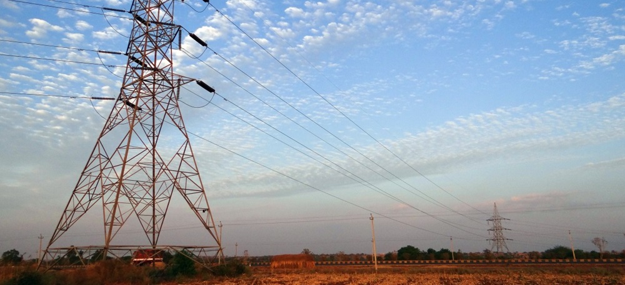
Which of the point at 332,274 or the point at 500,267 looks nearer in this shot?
the point at 332,274

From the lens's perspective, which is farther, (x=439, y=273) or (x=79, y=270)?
(x=439, y=273)

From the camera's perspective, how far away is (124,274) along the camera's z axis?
2758 cm

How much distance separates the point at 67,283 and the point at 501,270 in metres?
33.9

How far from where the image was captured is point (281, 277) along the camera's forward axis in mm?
37219

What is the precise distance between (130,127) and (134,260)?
8817mm

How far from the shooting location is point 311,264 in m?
60.4

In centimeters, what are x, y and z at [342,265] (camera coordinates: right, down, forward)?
(457, 1850, 6769)

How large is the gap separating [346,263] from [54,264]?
184 feet

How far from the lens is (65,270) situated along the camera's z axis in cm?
2683

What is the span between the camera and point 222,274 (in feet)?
113

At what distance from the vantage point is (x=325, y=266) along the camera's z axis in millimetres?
61562

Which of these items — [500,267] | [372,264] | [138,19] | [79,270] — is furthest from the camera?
[372,264]

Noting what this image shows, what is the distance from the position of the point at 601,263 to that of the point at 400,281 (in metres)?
37.6

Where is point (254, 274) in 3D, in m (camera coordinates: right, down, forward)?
(-5.48, 12.47, 42.59)

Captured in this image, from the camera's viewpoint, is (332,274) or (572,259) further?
(572,259)

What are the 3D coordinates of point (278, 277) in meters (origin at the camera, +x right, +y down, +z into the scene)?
(-2.87, 11.36, 37.91)

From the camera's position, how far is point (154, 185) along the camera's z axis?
103ft

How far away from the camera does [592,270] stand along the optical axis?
38344 millimetres

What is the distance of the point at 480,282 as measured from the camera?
29.7 meters

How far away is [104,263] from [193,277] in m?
7.13

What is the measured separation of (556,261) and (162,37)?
58498 millimetres

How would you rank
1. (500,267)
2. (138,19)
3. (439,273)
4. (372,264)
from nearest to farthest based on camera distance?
(138,19) < (439,273) < (500,267) < (372,264)
